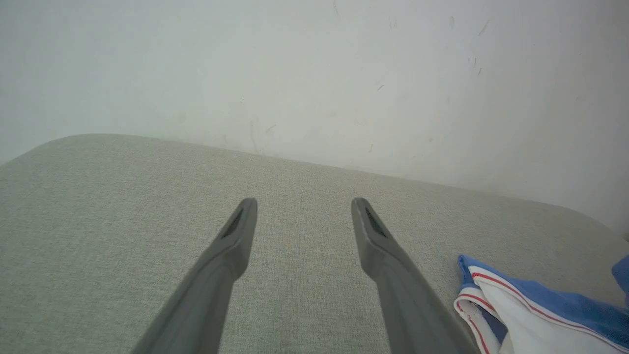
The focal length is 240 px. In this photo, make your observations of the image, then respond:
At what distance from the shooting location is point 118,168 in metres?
0.297

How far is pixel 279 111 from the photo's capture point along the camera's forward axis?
503 millimetres

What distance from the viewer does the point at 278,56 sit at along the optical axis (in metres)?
0.442

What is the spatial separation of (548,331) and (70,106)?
81.9 cm

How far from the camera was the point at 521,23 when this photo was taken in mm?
411

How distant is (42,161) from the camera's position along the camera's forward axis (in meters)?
0.289

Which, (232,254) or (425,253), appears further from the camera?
(425,253)

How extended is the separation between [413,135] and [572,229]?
0.318 meters

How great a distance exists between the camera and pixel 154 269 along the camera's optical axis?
0.622 ft

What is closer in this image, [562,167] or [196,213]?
[196,213]

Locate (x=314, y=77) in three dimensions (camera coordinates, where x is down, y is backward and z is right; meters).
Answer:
(-0.180, -0.463, 0.005)

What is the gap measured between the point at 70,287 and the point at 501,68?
67.5cm

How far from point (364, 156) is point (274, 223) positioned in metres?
0.355

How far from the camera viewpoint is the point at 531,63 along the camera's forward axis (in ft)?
1.468

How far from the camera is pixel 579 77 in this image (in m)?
0.460

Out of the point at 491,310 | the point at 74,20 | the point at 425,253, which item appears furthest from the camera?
the point at 74,20

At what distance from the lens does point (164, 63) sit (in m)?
0.448

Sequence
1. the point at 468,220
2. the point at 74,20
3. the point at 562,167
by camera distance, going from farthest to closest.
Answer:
the point at 562,167, the point at 74,20, the point at 468,220

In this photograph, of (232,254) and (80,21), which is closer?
(232,254)

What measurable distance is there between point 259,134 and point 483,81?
0.468 m

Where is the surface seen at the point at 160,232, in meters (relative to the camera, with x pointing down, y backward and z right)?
(0.056, -0.222, -0.139)

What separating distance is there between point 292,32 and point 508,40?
395 millimetres

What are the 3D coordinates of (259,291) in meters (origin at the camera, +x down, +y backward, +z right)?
(0.094, -0.190, -0.041)
